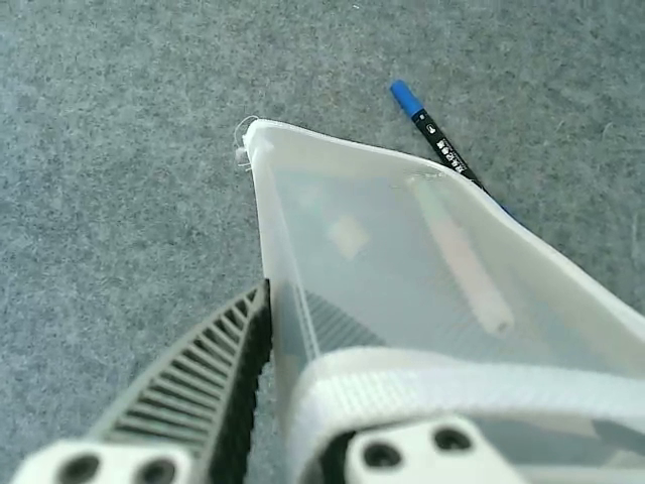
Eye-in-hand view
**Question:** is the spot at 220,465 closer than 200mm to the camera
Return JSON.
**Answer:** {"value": true}

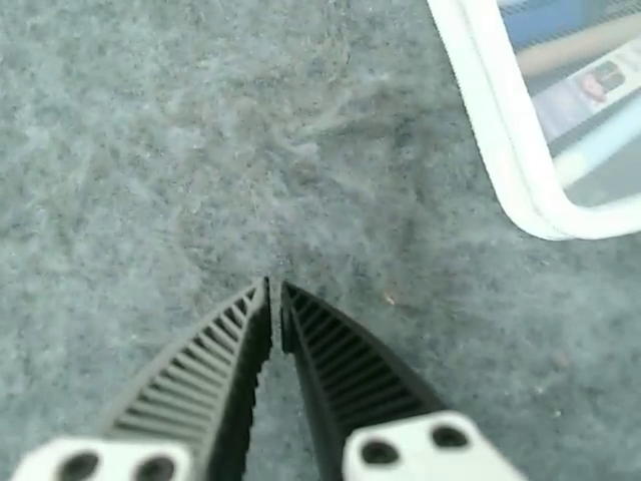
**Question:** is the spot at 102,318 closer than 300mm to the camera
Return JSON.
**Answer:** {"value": true}

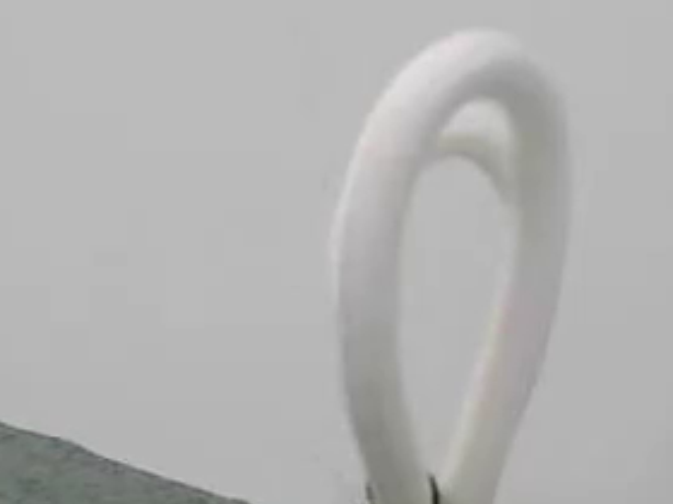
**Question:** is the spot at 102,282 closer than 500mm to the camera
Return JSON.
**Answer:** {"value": false}

